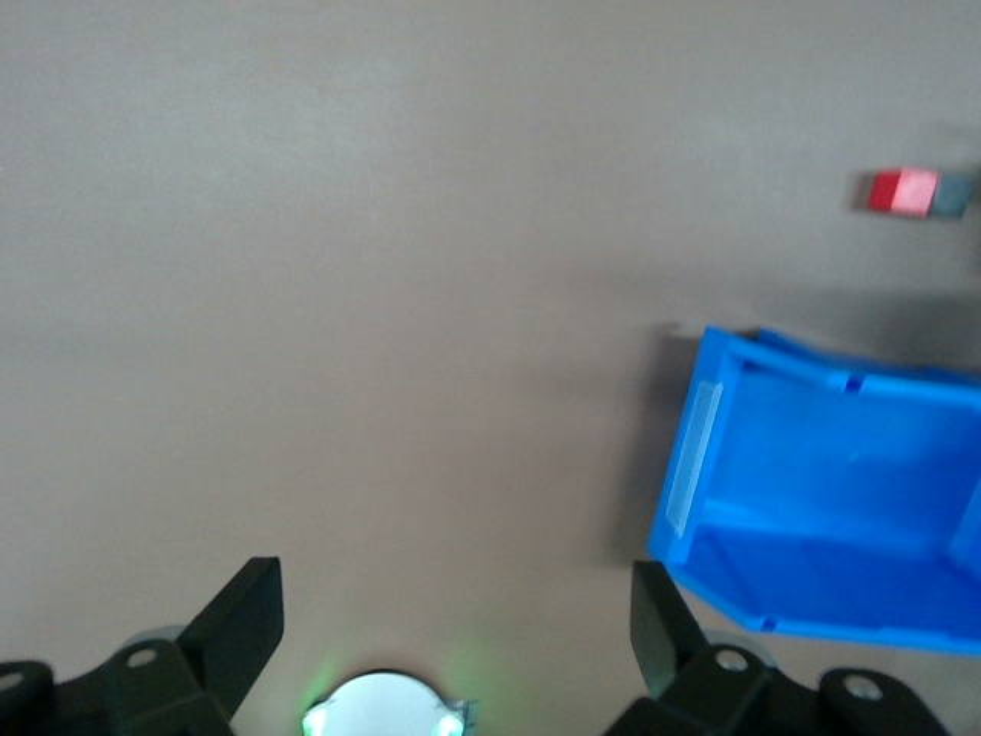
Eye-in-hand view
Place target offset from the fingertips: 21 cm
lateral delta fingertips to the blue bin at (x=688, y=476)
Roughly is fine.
0.19 m to the right.
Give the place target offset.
21 cm
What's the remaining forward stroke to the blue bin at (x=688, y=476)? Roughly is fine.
0.38 m.
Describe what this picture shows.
A robot gripper's two black fingers and a white rounded object with a green glow are at the bottom edge, above a plain greyish surface holding a blue plastic bin and a small red, pink and grey-blue block-like object.
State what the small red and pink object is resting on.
The small red and pink object is on the plain greyish surface.
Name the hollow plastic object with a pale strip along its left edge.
A blue bin
